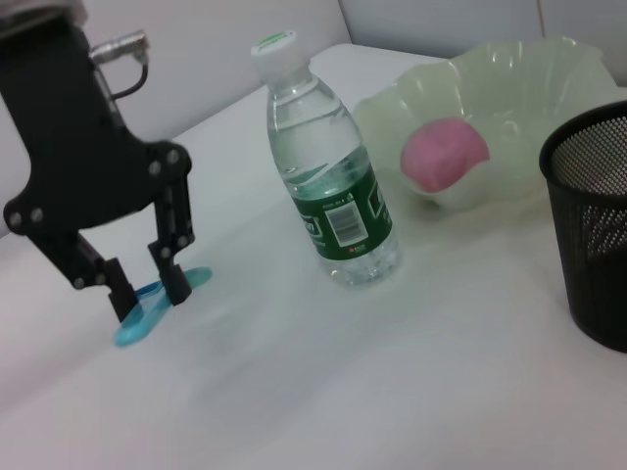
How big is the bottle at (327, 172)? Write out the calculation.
True size ≈ 17.7 cm
Endpoints: (268, 38), (375, 279)
Apparent size = √((375 − 268)² + (279 − 38)²) = 264 px
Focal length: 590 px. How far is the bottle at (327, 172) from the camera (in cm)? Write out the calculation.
Depth = focal length × true size ÷ apparent size = 590 × 17.7 ÷ 264 = 39.6 cm
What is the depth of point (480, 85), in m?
0.544
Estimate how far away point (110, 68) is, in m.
0.762
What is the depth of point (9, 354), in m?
0.527
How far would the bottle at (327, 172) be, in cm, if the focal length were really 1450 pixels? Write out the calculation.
Depth = focal length × true size ÷ apparent size = 1450 × 17.7 ÷ 264 = 97.2 cm
